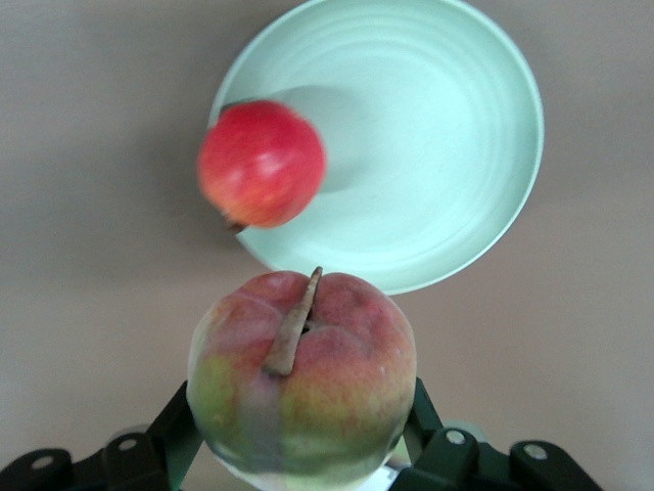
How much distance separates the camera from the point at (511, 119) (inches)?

Roughly 10.2 in from the viewpoint.

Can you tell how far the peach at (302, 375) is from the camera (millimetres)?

Approximately 115 mm.

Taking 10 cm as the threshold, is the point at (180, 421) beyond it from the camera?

Yep

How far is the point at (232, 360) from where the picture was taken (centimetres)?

Somewhere near 12.3 cm.

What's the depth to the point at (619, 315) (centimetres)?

About 38.2 cm from the camera.

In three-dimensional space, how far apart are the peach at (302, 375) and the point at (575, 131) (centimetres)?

My estimate is 27.1 cm.

